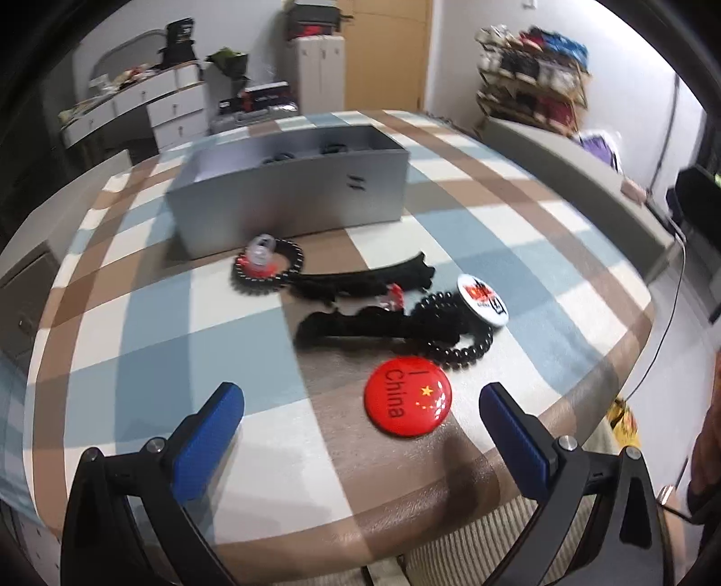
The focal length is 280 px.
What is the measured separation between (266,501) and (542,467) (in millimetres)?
110

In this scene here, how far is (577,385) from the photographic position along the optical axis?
132mm

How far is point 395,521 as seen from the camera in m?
0.093

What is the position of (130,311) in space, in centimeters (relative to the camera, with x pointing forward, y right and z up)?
(15.9, -17.9, -0.3)

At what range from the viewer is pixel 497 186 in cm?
29.7

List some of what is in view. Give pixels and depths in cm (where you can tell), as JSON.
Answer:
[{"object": "grey box", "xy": [293, 198], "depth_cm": 18.5}, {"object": "checked tablecloth", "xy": [134, 342], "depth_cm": 14.3}, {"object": "red China badge", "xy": [408, 396], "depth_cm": 12.6}, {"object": "white badge", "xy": [482, 298], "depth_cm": 15.8}, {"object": "black bead bracelet", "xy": [455, 328]}]

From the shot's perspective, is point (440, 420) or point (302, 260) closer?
point (440, 420)

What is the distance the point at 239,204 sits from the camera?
174mm

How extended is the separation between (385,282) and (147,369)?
163 mm

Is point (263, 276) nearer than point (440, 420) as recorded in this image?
No

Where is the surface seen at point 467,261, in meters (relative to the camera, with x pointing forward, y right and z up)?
(0.200, 0.081, 0.035)

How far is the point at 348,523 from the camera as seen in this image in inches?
3.61

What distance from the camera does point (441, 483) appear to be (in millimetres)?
104

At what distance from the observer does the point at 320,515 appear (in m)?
0.094

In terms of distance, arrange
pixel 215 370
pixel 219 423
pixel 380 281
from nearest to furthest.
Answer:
pixel 219 423
pixel 215 370
pixel 380 281

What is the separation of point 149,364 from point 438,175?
0.343 m

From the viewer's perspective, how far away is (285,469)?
10.8 centimetres

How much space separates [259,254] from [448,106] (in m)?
2.458
